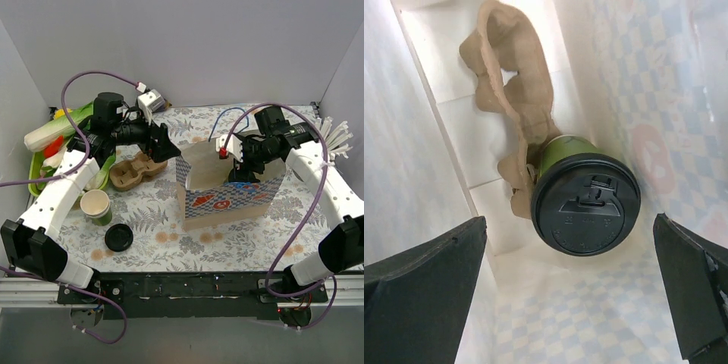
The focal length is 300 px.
The lateral offset of the takeout coffee seen at x=586, y=205 from the gripper fingertips is 12 millimetres to the right.
From the look of it, the brown pulp carrier seen at x=515, y=83 is 293 millimetres from the camera.
Seen from the wrist camera, the brown pulp carrier seen at x=515, y=83 is offset from the fingertips by 55 millimetres to the left.
